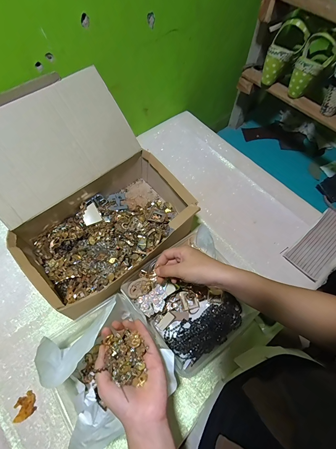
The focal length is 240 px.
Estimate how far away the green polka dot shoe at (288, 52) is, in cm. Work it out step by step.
Opposite edges: (301, 19), (263, 86)
True span across the view ≈ 20.4 cm
Apparent span = √((301 - 263)² + (86 - 19)²) = 77 px
Depth = focal length × true span / apparent span = 240 × 20.4 / 77 = 63.6 cm
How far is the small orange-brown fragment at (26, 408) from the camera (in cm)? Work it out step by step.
Opposite edges: (31, 390), (13, 423)
True span across the view ≈ 6.3 cm
Apparent span = √((31 - 13)² + (423 - 390)²) = 38 px
Depth = focal length × true span / apparent span = 240 × 6.3 / 38 = 39.8 cm
